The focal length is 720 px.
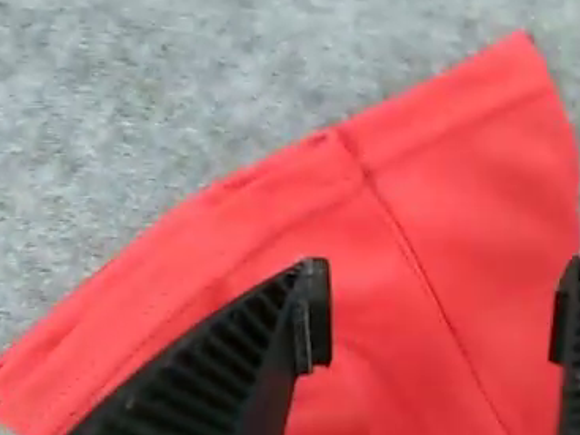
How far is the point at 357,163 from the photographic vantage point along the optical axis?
195mm

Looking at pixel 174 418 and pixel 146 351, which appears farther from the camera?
pixel 146 351

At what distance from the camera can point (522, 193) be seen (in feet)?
0.672

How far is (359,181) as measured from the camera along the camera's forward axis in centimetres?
19.4

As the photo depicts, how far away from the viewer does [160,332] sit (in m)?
0.202

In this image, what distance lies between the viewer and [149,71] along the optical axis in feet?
0.622

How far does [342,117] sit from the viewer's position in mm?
197

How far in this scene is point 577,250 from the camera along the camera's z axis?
0.698ft

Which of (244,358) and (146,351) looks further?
(146,351)

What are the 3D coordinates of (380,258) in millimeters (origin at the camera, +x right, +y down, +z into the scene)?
(25, 11, 199)

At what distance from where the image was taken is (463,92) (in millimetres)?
195

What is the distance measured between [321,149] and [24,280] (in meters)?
0.090

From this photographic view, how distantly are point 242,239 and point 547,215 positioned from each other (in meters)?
0.090

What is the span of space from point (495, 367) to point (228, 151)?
100mm

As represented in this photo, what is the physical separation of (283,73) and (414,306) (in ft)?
0.244

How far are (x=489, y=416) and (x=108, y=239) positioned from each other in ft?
0.398

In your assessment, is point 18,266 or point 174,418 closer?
point 174,418

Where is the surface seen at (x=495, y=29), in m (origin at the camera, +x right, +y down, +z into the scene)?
(0.056, -0.051, 0.190)

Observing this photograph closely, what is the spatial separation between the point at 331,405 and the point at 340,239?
0.050 metres

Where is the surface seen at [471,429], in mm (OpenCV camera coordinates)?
(54, 63, 217)

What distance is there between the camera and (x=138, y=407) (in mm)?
95
